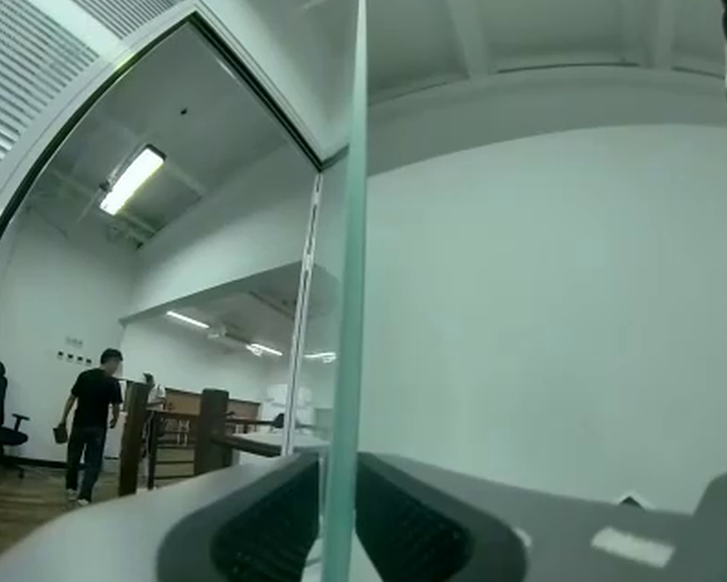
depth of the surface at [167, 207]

Its depth is about 2.77 metres.

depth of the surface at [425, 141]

Its depth is about 1.61 metres.

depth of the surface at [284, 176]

Its depth is about 2.09 metres.

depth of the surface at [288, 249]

Its depth is about 1.69 metres.

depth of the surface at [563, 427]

Its depth is about 0.68 metres.

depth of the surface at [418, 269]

Its depth is about 1.10 metres.

